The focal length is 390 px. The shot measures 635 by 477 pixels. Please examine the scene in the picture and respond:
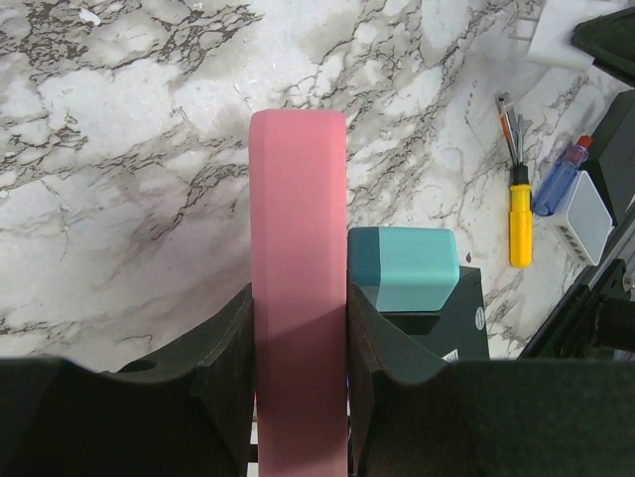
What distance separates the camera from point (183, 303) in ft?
0.70

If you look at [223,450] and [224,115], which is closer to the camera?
[223,450]

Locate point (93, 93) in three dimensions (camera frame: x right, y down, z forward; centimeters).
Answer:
(-10.9, -7.2, 18.5)

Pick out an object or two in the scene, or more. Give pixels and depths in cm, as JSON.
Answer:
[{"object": "pink socket strip", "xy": [297, 230], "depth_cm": 11.8}, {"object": "teal plug", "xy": [407, 266], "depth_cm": 15.5}, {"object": "black adapter", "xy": [466, 317], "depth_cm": 31.4}]

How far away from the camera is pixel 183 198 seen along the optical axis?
0.21 meters

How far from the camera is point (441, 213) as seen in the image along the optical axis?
327mm

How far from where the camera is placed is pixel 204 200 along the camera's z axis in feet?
0.71

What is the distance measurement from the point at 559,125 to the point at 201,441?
49.1 cm

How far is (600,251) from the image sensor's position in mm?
458

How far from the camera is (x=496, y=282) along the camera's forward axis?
1.242 feet

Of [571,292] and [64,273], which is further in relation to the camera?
[571,292]

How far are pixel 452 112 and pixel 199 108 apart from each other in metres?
0.22

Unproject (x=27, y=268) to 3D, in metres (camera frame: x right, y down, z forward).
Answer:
(-0.133, 0.012, 0.174)

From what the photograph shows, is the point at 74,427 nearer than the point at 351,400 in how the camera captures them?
Yes

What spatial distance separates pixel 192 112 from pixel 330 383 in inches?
6.40

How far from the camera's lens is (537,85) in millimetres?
402

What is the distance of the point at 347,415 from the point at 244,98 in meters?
0.18

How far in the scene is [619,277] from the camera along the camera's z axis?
52.9cm
